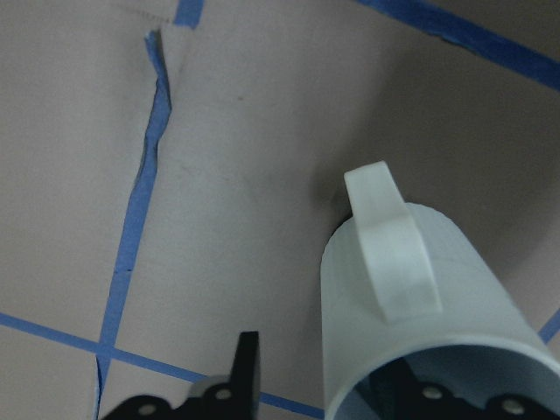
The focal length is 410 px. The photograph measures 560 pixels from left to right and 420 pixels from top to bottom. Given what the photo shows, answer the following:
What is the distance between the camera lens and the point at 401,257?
4.81 inches

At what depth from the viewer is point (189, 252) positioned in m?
0.220

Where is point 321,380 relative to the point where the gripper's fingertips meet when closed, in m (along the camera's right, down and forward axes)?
(0.013, 0.051, 0.100)

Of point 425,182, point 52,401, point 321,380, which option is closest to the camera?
point 425,182

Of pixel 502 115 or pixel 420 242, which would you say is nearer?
pixel 420 242

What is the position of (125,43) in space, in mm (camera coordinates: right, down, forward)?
(-67, -72, 174)

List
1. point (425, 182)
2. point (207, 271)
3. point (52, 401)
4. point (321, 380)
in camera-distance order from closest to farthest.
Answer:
point (425, 182) < point (207, 271) < point (321, 380) < point (52, 401)

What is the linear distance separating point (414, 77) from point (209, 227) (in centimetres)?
12.2

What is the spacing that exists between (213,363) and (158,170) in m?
0.132

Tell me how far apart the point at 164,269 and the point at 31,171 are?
0.270 feet

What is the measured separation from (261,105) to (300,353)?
0.152 m

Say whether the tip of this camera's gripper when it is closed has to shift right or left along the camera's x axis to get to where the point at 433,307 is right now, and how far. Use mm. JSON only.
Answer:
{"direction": "right", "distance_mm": 33}

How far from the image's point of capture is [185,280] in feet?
0.752

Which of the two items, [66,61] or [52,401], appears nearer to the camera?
[66,61]

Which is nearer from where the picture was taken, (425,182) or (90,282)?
(425,182)

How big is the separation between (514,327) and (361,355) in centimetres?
4.6

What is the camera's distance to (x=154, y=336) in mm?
249

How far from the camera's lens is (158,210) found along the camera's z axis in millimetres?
209

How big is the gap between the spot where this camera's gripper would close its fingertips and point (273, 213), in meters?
0.076

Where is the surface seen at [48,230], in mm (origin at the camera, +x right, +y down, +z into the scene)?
(-126, 10, 218)

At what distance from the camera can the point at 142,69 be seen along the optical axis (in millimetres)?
178

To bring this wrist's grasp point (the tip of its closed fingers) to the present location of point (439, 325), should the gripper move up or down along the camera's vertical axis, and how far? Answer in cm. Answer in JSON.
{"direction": "up", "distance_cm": 2.4}

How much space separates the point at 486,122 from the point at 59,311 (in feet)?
0.836

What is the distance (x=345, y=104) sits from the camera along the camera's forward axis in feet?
0.595

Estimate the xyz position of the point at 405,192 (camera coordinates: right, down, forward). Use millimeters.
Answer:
(61, -10, 199)

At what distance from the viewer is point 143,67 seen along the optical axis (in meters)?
0.178

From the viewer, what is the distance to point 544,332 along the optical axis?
0.772 ft
